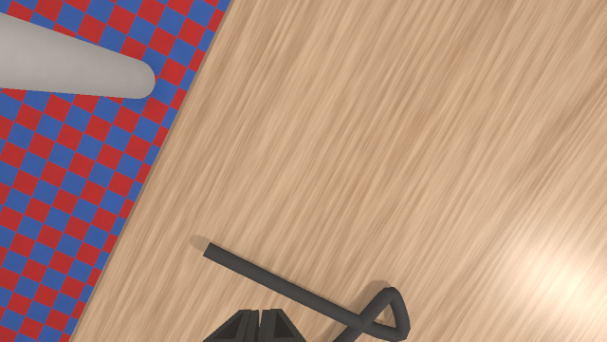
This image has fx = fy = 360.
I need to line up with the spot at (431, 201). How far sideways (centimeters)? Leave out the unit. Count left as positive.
-6.9
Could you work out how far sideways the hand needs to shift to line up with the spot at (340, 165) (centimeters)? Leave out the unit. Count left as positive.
-2.9
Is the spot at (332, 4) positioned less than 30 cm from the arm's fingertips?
yes
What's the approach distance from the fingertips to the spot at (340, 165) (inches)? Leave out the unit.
2.4
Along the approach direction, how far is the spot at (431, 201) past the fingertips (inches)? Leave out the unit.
2.4
